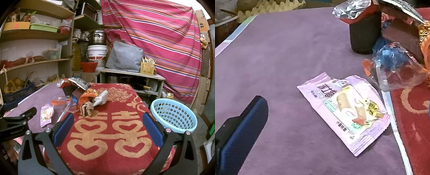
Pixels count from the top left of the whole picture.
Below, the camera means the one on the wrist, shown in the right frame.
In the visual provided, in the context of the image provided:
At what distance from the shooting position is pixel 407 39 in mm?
296

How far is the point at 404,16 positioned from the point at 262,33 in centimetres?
33.2

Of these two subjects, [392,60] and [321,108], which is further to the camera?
[392,60]

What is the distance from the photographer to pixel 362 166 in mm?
178

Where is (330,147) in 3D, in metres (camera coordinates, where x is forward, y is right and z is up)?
(0.201, 0.007, -0.064)

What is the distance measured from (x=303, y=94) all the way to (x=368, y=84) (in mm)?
84

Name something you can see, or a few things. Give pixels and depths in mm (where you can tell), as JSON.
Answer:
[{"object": "pink snack wrapper", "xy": [346, 110], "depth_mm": 213}, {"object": "clear plastic wrapper", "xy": [395, 67]}, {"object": "black cup", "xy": [365, 34], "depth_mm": 317}]

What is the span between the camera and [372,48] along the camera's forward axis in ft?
1.064

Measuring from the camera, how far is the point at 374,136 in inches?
7.54

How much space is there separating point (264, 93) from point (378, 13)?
0.732ft

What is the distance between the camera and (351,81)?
243 millimetres

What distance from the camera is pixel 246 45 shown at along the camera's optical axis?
0.413 meters

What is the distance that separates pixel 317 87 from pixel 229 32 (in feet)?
1.628

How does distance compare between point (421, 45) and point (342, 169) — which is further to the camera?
point (421, 45)

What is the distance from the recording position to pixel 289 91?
28.1 centimetres

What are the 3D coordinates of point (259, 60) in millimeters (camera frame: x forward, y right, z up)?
(355, -118, 45)

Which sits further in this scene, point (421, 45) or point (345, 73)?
point (345, 73)

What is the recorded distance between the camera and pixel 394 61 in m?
0.269
